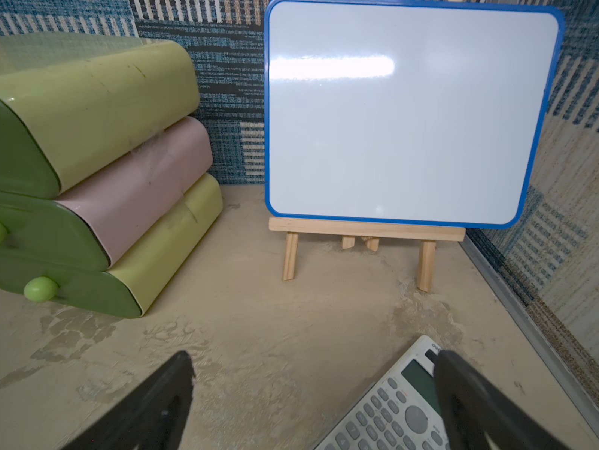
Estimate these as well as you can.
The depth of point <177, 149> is 30.4 cm.
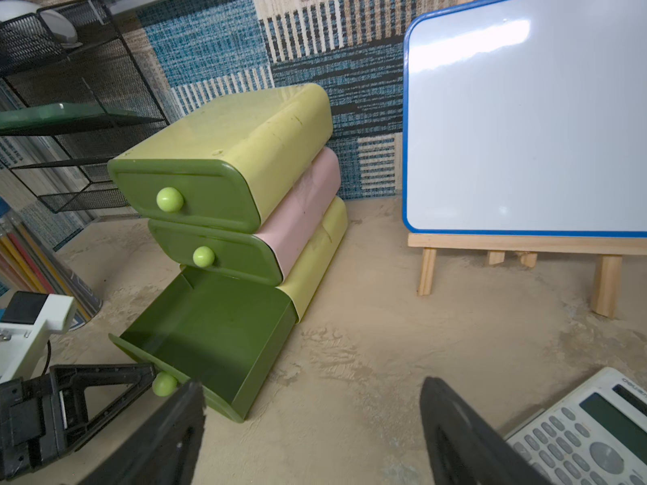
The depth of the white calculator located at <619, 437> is 22.6 cm.
